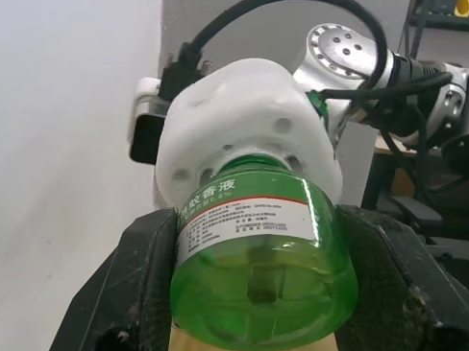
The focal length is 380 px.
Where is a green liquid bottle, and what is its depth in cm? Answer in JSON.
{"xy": [265, 279], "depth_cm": 7.2}
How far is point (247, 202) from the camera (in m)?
0.08
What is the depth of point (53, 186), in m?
0.32
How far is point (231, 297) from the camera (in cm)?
7.5
